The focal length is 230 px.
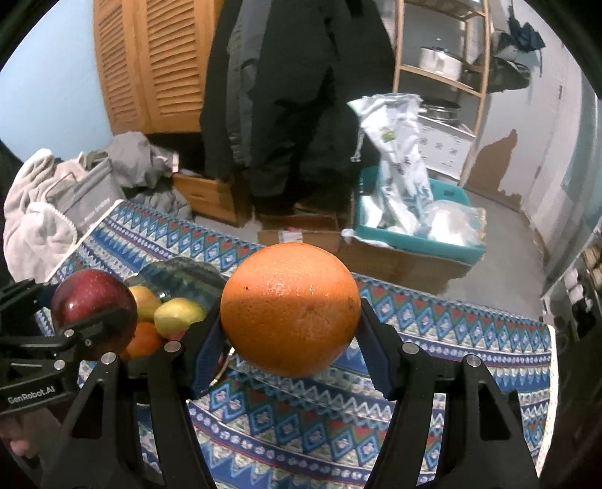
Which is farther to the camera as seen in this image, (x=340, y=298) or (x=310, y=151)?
(x=310, y=151)

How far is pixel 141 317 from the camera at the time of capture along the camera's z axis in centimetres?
27.8

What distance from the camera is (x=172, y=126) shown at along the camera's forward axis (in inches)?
28.03

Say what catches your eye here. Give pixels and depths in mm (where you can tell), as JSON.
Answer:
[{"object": "wooden shelf", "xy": [439, 78], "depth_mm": 445}, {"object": "red apple", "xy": [92, 309]}, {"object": "plate", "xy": [177, 278], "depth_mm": 366}, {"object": "orange fruit", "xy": [145, 339], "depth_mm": 247}]

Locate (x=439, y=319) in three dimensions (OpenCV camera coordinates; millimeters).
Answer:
(232, 119, 294)

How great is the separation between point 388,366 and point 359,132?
47.7cm

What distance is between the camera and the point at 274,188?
60.1 centimetres

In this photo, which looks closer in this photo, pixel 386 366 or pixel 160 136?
pixel 386 366

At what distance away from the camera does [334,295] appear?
0.088 meters

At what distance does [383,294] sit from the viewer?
329 mm

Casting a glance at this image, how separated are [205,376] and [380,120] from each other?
51.4 centimetres

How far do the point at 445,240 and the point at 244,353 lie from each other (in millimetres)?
541

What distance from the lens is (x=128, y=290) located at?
13.4 cm

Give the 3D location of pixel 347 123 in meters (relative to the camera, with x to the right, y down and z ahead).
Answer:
(0.136, -0.288, 0.492)

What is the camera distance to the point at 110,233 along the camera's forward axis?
44.7cm

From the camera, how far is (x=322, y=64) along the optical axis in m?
0.407

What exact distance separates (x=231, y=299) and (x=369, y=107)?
475 millimetres

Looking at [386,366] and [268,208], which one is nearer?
[386,366]
